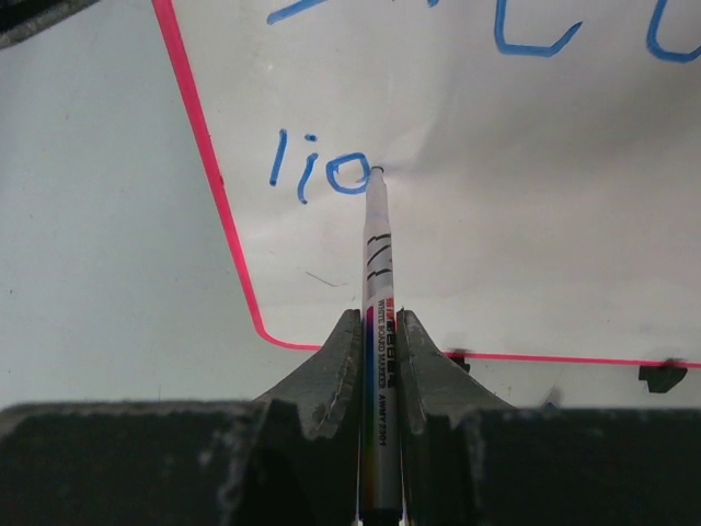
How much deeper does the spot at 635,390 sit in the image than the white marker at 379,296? 212 mm
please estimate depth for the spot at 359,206 205 mm
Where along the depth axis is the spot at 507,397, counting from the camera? 347 mm
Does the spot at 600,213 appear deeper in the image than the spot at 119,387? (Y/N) N
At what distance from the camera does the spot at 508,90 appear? 154 mm
